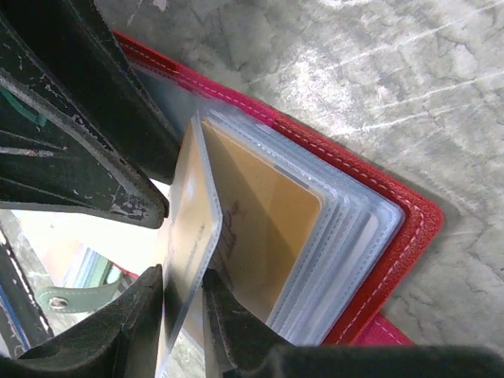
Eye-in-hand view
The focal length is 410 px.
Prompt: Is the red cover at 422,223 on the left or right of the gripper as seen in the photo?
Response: right

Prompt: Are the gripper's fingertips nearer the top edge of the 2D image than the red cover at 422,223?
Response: no

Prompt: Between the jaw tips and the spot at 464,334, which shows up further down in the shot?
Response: the spot at 464,334

